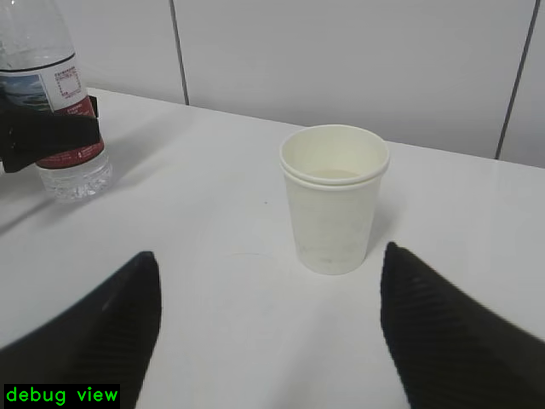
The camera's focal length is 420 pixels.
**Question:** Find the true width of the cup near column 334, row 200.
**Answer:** 5.8cm, roughly.

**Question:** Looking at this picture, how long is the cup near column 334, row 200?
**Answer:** Approximately 10.3cm.

